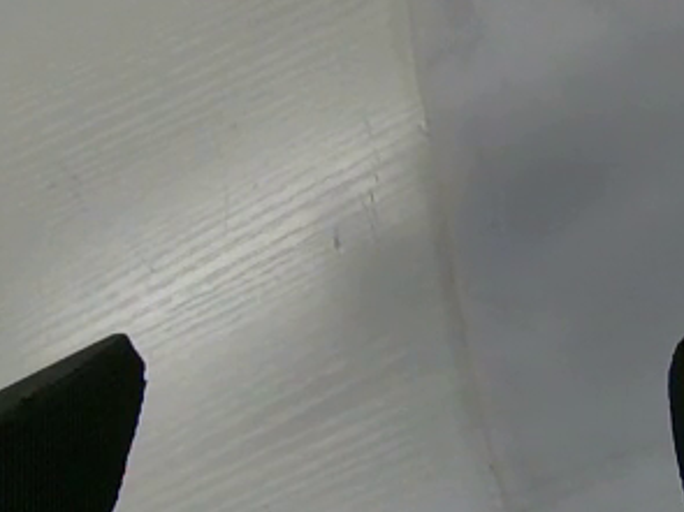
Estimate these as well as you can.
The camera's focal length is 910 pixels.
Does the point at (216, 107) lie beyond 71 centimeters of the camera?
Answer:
Nope
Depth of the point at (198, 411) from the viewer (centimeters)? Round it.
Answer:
34
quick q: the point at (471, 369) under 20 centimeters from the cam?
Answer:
Nope
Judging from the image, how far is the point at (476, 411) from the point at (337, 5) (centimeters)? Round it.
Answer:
15
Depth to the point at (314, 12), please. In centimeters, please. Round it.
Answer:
32
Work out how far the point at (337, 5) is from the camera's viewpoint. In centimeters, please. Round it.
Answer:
32
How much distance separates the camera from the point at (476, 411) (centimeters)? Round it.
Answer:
33
